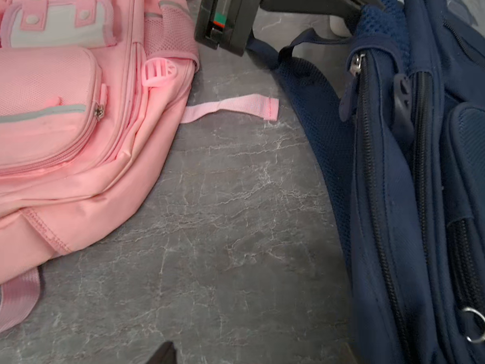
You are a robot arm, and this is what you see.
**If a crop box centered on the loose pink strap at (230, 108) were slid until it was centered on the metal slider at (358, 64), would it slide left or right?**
right

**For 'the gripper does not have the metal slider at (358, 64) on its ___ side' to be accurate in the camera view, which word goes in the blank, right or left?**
left

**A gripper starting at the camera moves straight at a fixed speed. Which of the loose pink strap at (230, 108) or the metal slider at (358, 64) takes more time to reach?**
the loose pink strap

